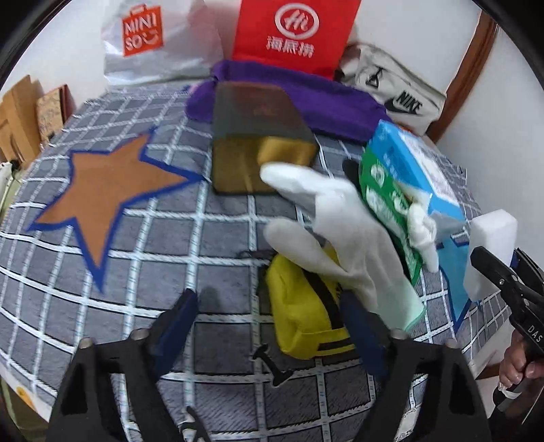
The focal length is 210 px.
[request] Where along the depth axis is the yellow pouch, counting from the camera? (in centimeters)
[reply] The estimated depth of the yellow pouch from the camera is 9.7 cm.
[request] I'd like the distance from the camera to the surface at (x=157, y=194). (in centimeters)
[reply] The range from the camera to the surface at (x=157, y=194) is 15.7 cm.
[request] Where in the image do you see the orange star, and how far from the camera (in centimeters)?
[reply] (x=102, y=190), 14.7 cm
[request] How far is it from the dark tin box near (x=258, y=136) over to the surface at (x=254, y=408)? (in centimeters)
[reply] The Euclidean distance from the dark tin box near (x=258, y=136) to the surface at (x=254, y=408) measures 17.4 cm.
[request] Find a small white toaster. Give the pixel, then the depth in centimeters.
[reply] I can't find the small white toaster in this picture.
